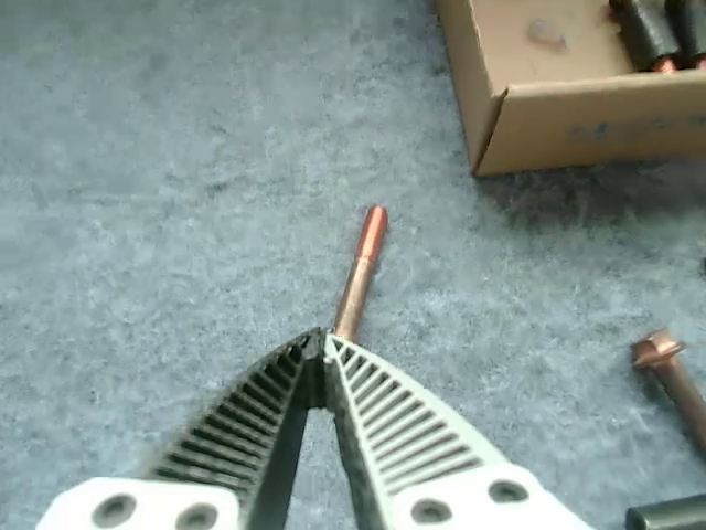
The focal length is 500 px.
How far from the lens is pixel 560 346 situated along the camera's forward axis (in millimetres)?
202

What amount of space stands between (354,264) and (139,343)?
0.10 meters

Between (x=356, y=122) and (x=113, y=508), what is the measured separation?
209mm

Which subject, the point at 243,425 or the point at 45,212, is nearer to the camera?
the point at 243,425

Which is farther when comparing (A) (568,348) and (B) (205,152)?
(B) (205,152)

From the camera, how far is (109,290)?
0.726 ft

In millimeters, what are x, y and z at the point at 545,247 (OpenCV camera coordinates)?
(84, -8, 218)

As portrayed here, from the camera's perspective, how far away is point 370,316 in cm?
21.1

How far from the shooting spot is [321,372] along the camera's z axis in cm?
12.0

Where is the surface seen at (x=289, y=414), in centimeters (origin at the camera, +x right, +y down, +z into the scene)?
(-1.3, 3.0, 10.2)

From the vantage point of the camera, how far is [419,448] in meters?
0.09

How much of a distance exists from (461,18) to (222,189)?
0.437 feet

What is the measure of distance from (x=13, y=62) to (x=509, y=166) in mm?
273

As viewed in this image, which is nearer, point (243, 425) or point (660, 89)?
point (243, 425)

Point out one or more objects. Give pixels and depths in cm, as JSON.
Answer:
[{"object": "slim copper-coloured bolt", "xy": [361, 271], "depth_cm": 20.9}, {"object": "grey napped carpet", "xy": [167, 166], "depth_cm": 24.5}]

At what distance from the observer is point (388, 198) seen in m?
0.23

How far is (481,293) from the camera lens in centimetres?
21.2

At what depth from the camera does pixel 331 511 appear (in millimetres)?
184
